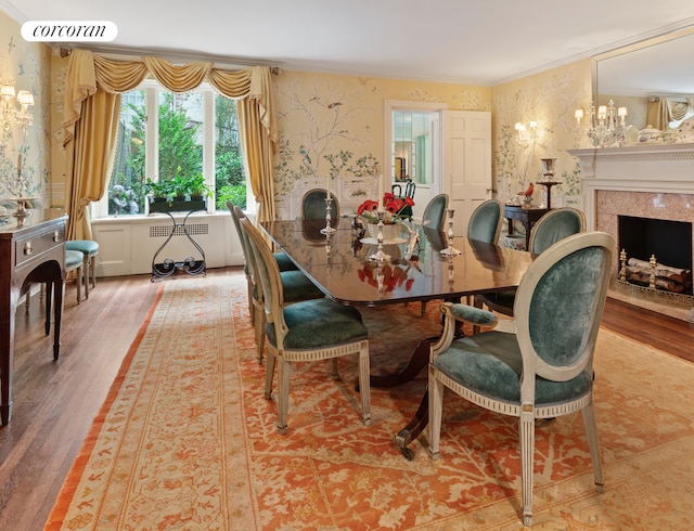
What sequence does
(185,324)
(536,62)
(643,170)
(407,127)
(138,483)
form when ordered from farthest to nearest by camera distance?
1. (407,127)
2. (536,62)
3. (643,170)
4. (185,324)
5. (138,483)

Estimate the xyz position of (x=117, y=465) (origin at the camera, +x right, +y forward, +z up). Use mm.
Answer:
(-895, 1781, -780)

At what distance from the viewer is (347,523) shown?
1.46 meters

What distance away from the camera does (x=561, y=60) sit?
535 centimetres

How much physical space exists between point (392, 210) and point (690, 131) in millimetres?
3104

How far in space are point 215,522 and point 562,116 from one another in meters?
5.63

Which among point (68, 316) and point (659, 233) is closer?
point (68, 316)

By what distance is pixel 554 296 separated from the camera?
1.44 meters

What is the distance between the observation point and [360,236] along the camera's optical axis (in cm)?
317

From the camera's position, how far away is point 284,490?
1.62 m

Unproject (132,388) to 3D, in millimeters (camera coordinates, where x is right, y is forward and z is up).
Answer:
(-1158, 2469, -665)

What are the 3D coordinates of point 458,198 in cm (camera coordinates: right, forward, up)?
(159, 654, 95)

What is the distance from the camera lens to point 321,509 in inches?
60.1

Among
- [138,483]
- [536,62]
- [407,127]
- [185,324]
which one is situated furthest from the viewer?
[407,127]

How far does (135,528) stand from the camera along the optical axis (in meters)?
1.45

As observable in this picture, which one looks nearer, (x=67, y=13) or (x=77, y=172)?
(x=67, y=13)

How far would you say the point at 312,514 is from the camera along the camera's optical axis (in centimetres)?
151

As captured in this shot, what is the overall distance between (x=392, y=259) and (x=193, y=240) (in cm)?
397

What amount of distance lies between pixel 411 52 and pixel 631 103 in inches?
91.4

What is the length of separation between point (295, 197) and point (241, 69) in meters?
1.65

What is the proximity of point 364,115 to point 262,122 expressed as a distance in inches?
56.0

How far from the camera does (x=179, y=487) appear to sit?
5.42 ft

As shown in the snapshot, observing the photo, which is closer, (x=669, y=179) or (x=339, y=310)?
(x=339, y=310)
